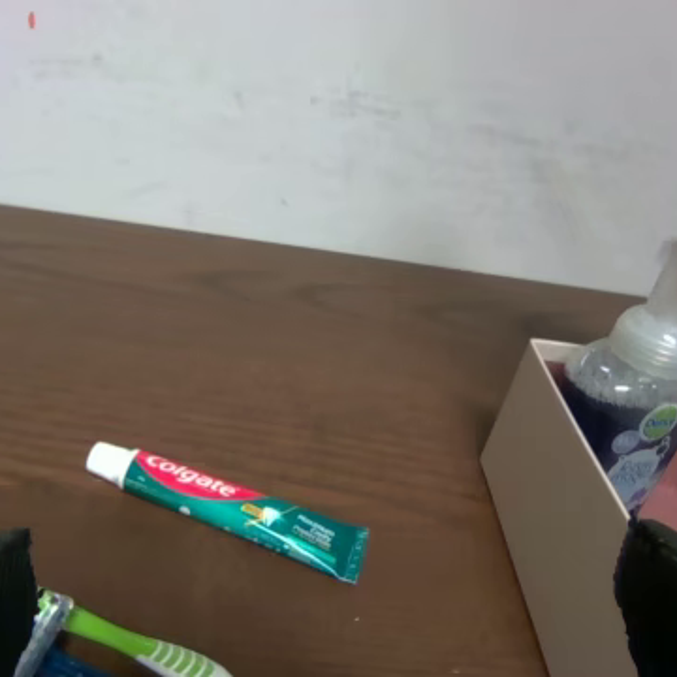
Q: How far off is the bottle seen at column 634, row 386 from whoever took this picture, in mm? Use a full sentence.
A: The distance between the camera and the bottle seen at column 634, row 386 comes out to 287mm.
Q: Guess the length of the tube seen at column 320, row 542. In mm, please. Use a full sentence.
A: Tip to tip, the tube seen at column 320, row 542 measures about 147mm.
Q: Compare the depth of the green toothbrush and the tube seen at column 320, row 542. Which is farther? Use a full sentence.
A: Comparing the green toothbrush with the tube seen at column 320, row 542, the object at greater depth is the tube.
Q: Planning a pinch grasp on the tube seen at column 320, row 542: how wide is it, in mm? Use a full sentence.
A: The width of the tube seen at column 320, row 542 is 22mm.
